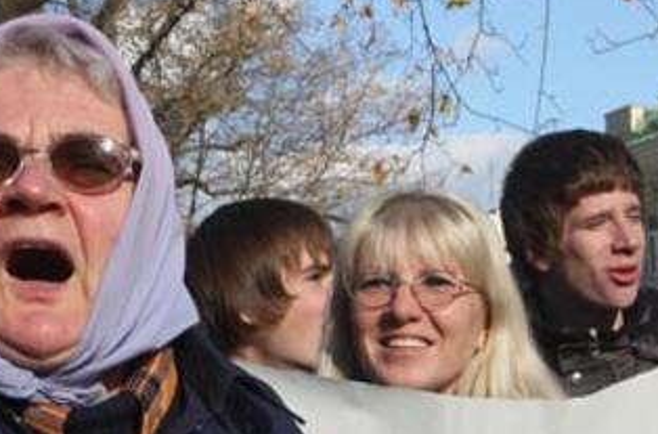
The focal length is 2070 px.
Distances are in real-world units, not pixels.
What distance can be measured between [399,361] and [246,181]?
21738 millimetres

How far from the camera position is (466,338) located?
155 inches

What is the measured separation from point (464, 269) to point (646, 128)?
51016 mm

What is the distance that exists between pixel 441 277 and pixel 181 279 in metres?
1.75

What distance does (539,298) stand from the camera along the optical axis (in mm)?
4661

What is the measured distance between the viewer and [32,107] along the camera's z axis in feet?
7.11

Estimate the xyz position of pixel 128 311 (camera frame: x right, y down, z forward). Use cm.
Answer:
(-21, 10, 213)

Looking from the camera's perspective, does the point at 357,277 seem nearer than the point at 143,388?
No

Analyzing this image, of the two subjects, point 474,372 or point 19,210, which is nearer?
point 19,210

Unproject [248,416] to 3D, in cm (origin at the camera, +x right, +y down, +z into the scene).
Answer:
(-9, 21, 222)

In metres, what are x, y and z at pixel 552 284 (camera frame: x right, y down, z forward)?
(0.50, 0.15, 4.61)

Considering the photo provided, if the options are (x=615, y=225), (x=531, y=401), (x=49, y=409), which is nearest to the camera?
(x=49, y=409)

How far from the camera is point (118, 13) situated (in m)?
14.7

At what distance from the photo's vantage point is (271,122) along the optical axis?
25.4 m

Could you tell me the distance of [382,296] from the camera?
3.94 m

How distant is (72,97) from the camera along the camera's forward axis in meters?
2.20

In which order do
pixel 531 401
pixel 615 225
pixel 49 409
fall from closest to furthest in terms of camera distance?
pixel 49 409
pixel 531 401
pixel 615 225

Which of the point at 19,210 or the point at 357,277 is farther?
the point at 357,277

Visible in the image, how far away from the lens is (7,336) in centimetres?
208

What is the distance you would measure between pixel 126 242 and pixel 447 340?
6.03ft

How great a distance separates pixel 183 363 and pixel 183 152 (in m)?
21.5

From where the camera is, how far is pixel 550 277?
4609mm

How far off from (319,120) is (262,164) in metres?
1.11
